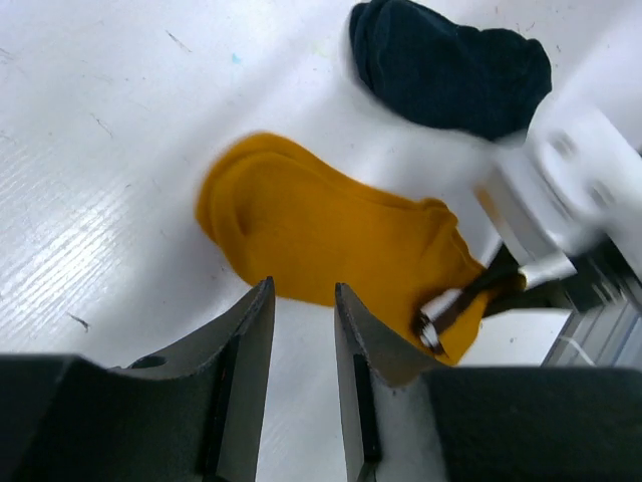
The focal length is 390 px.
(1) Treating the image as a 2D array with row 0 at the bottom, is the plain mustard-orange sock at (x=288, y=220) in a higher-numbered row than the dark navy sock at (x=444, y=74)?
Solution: no
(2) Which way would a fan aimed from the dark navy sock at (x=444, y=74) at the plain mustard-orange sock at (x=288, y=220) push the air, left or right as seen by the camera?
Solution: left
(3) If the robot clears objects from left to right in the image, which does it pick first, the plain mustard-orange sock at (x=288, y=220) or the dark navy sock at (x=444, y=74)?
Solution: the plain mustard-orange sock
